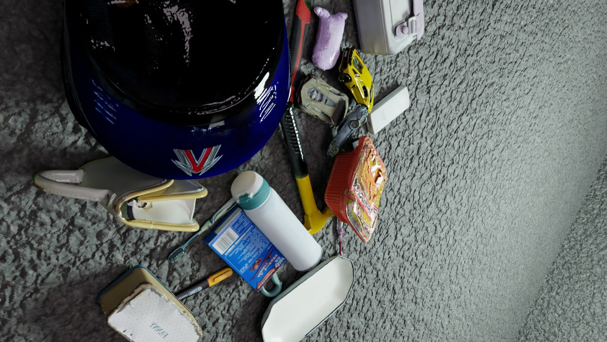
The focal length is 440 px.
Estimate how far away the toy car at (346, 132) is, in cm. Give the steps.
Opposite edges: (366, 107), (327, 152)
Actual span across the line of sight ≈ 12.0 cm
Span in pixels = √((366 − 327)² + (152 − 107)²) = 60 px
Distance from the camera = focal length × actual span ÷ span in pixels = 440 × 12.0 ÷ 60 = 88.0 cm
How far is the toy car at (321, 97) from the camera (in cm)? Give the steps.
Opposite edges: (298, 88), (347, 112)
Actual span across the line of sight ≈ 10.3 cm
Span in pixels = √((347 − 298)² + (112 − 88)²) = 55 px
Distance from the camera = focal length × actual span ÷ span in pixels = 440 × 10.3 ÷ 55 = 82.4 cm
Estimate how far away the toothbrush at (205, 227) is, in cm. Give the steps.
Opposite edges: (169, 261), (235, 201)
Actual span across the line of sight ≈ 15.3 cm
Span in pixels = √((235 − 169)² + (261 − 201)²) = 89 px
Distance from the camera = focal length × actual span ÷ span in pixels = 440 × 15.3 ÷ 89 = 75.6 cm
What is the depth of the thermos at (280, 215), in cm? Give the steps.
Opposite edges: (237, 176), (316, 264)
Actual span across the line of sight ≈ 21.3 cm
Span in pixels = √((316 − 237)² + (264 − 176)²) = 118 px
Distance from the camera = focal length × actual span ÷ span in pixels = 440 × 21.3 ÷ 118 = 79.4 cm
